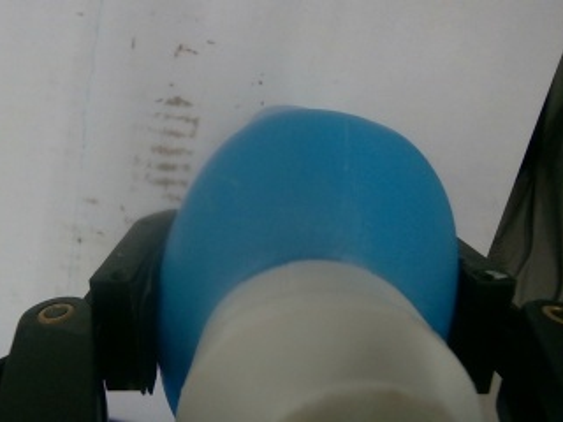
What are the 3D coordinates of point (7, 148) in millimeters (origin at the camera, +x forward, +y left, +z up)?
(253, 195, 45)

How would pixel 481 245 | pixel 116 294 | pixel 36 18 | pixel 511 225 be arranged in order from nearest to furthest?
pixel 116 294, pixel 36 18, pixel 481 245, pixel 511 225

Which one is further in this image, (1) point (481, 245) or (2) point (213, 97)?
(1) point (481, 245)

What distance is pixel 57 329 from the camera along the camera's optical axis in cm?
6.2

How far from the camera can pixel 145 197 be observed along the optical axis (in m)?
0.266

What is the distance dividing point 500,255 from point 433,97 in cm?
25.9

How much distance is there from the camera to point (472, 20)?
0.843 ft

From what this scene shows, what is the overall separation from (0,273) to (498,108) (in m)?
0.378

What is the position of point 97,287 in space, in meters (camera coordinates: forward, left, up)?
(0.071, 0.036, -0.015)

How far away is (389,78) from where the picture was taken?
0.857 feet

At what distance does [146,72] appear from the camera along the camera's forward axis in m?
0.249

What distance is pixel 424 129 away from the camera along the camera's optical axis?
0.886ft

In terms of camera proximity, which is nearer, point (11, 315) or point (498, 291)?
point (498, 291)

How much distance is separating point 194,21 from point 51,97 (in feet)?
0.363

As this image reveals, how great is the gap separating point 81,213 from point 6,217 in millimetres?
58

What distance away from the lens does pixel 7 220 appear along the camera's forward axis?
263 millimetres

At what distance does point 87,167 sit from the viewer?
25.9 cm
